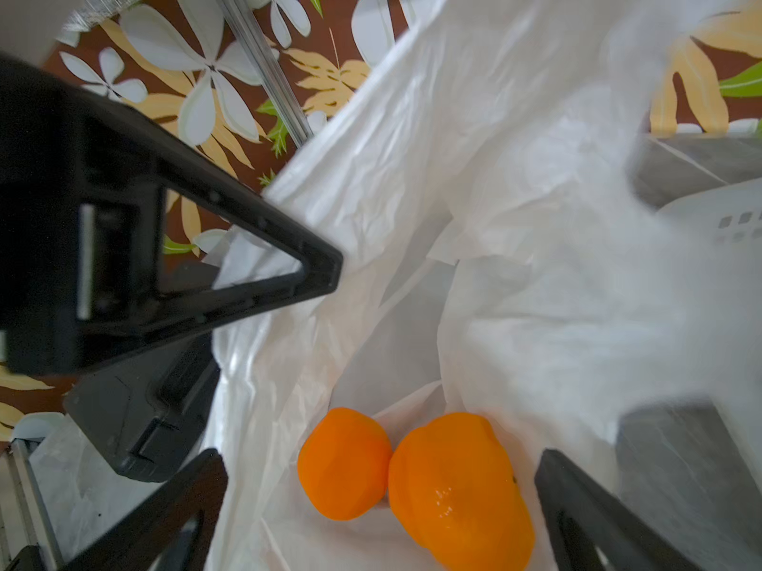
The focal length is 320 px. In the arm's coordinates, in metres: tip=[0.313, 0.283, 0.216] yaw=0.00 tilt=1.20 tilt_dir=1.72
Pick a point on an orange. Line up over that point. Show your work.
Orange: at (344, 457)
Going straight down, the gripper lands at: (476, 536)
Offset right in the picture ≈ -0.087 m
Offset up in the picture ≈ 0.046 m
Picture right, in the arm's axes = (cos(yaw), sin(yaw)) = (cos(0.00), sin(0.00)) = (1.000, 0.000)
Picture up, in the arm's axes = (-sin(yaw), cos(yaw)) = (0.000, 1.000)
Move = offset right × picture right + offset up × picture up = -0.087 × (1.000, 0.000) + 0.046 × (0.000, 1.000) = (-0.087, 0.046) m
New position = tip + move = (0.313, 0.283) + (-0.087, 0.046) = (0.226, 0.329) m
Distance to move = √((-0.087)² + 0.046²) = 0.098 m
Lined up already (within 0.02 m)? 0.098 ≥ 0.02, so no
